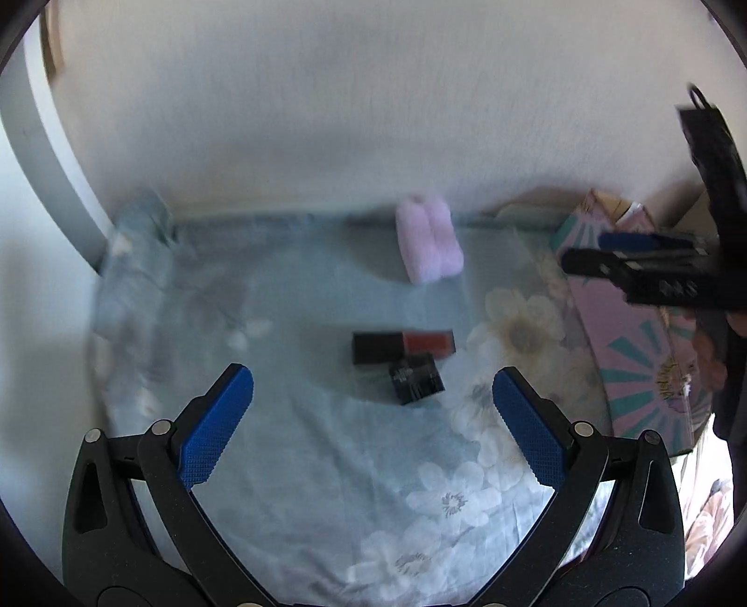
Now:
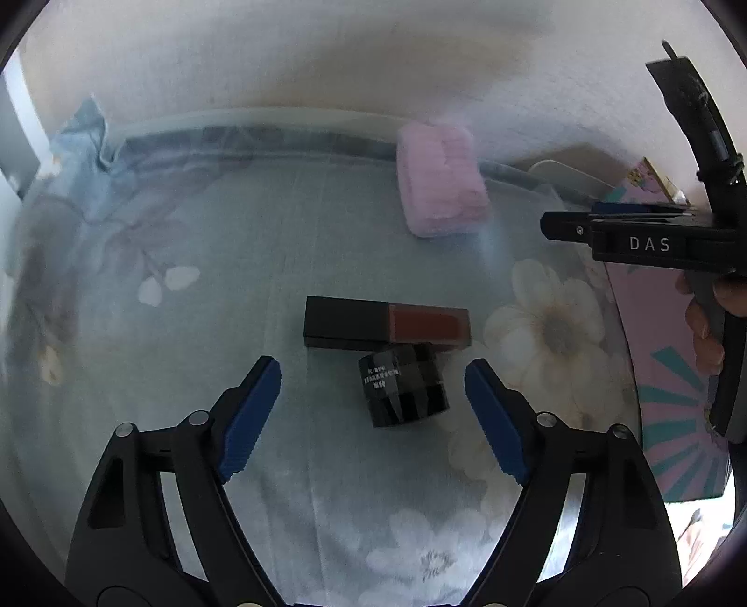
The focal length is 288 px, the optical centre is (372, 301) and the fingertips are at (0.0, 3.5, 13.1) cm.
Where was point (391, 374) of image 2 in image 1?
[409, 373]
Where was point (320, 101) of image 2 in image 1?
[339, 193]
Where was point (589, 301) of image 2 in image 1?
[550, 310]
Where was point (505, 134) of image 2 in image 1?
[475, 194]
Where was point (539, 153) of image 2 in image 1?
[503, 201]
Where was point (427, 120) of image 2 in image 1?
[416, 196]
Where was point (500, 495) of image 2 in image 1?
[490, 451]
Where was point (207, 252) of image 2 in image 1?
[275, 309]
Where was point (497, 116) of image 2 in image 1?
[468, 182]
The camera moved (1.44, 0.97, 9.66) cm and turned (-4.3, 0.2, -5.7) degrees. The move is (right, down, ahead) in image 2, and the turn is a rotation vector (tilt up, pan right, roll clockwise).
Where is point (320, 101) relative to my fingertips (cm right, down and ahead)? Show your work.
In image 1: (339, 193)
Lens distortion: too large to triangulate
Estimated depth ≈ 16.0 cm
Right of the camera ≈ -3.6 cm
Down from the camera ≈ -13.8 cm
Offset = (right, down, depth) − fingertips = (-3.6, -13.8, 16.0) − (0.0, 3.5, 13.1) = (-3.6, -17.3, 2.9) cm
Between the fingers? no
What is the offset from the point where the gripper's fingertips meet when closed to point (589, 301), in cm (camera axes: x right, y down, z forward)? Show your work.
In image 1: (550, 310)
Lens distortion: too large to triangulate
Estimated depth ≈ 22.0 cm
Right of the camera ≈ 21.0 cm
Down from the camera ≈ 0.0 cm
Offset = (right, down, depth) − fingertips = (21.0, 0.0, 22.0) − (0.0, 3.5, 13.1) = (21.0, -3.5, 8.9) cm
Between the fingers? no
